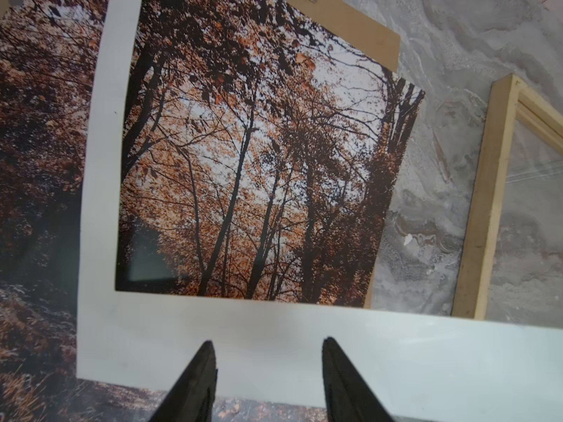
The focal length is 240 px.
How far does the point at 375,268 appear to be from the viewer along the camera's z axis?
21.5 cm

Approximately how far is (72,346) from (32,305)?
0.03 metres

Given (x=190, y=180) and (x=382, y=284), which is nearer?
(x=190, y=180)

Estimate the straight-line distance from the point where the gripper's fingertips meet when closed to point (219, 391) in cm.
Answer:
9.2

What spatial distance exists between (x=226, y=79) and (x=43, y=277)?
168 millimetres

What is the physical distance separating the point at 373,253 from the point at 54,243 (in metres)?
0.23

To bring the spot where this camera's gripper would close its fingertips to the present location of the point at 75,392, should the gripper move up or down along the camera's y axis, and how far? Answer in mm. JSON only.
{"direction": "down", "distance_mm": 47}

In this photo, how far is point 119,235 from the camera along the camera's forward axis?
144 millimetres

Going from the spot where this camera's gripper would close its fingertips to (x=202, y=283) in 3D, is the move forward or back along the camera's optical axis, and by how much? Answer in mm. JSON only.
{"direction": "forward", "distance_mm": 65}

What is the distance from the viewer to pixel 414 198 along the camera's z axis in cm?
23.9

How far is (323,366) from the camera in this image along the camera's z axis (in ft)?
0.29

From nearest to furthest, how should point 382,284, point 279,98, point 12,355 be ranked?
point 12,355, point 279,98, point 382,284

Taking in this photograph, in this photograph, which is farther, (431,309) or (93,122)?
(431,309)

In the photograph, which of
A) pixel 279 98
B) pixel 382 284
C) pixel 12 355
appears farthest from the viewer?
pixel 382 284

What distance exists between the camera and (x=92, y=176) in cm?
14.2

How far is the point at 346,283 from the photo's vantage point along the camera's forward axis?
0.20 metres

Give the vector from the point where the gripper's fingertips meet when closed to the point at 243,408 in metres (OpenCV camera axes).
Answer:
(-0.021, 0.075, 0.067)

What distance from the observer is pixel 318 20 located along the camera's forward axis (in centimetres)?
21.5

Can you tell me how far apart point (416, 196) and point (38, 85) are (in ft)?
0.99

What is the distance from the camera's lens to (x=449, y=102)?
0.889 feet

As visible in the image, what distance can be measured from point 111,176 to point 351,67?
0.21 metres

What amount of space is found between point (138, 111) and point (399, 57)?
0.816ft

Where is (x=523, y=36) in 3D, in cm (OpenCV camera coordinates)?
(31.6, -21.4, 33.4)

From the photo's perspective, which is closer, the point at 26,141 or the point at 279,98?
the point at 26,141

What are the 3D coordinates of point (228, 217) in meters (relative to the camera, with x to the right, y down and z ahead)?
(-0.039, 0.005, 0.168)

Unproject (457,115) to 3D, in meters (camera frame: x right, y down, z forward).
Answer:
(0.193, -0.098, 0.274)

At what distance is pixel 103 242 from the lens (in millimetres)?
140
